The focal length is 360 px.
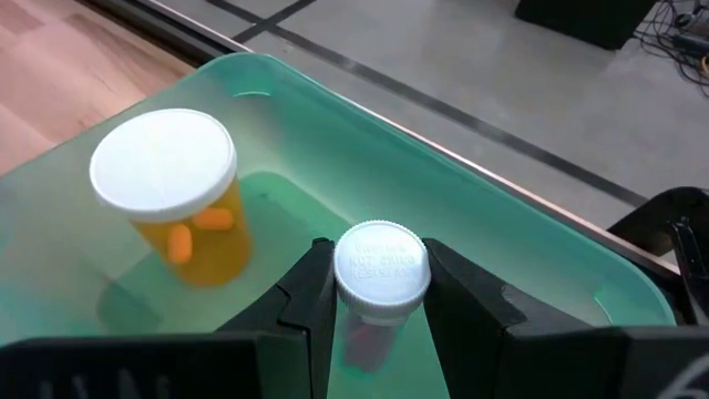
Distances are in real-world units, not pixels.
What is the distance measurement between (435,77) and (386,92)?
0.903ft

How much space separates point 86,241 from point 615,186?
5.366 ft

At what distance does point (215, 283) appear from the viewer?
159mm

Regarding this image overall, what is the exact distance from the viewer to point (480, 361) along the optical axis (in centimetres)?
6.8

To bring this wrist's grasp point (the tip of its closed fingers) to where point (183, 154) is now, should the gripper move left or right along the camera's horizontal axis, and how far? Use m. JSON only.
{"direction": "left", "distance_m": 0.066}

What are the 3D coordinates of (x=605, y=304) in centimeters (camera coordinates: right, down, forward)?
(8.1, 3.5, 11.4)

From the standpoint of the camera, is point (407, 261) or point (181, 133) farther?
point (181, 133)

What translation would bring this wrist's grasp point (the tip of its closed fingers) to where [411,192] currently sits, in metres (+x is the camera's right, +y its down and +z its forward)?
(0.014, -0.020, 0.041)

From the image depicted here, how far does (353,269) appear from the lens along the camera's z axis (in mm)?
89

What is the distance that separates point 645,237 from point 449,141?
126.7 centimetres

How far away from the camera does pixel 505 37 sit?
75.25 inches

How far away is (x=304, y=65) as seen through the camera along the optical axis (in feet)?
5.31

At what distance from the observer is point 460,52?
5.882ft

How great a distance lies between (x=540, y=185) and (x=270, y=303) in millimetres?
1441

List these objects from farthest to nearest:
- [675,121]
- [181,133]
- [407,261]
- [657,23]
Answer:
[657,23] > [675,121] > [181,133] > [407,261]

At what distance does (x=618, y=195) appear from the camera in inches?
52.27

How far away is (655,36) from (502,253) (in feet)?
8.95

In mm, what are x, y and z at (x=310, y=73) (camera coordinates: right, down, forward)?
(-182, -539, 1590)

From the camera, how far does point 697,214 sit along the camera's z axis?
16.9cm

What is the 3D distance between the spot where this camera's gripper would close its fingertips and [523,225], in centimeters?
5.1

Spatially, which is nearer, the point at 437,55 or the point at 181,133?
the point at 181,133

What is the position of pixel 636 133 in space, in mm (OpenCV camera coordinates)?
(1236, -270, 1545)

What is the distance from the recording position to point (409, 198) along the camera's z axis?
0.504 ft

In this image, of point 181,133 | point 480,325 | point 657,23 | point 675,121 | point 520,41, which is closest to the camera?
point 480,325

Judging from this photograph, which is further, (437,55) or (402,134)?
(437,55)

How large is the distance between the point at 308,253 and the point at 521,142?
153.8 cm

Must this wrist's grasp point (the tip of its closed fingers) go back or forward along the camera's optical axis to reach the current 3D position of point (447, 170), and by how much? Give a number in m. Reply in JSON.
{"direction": "forward", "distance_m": 0.023}
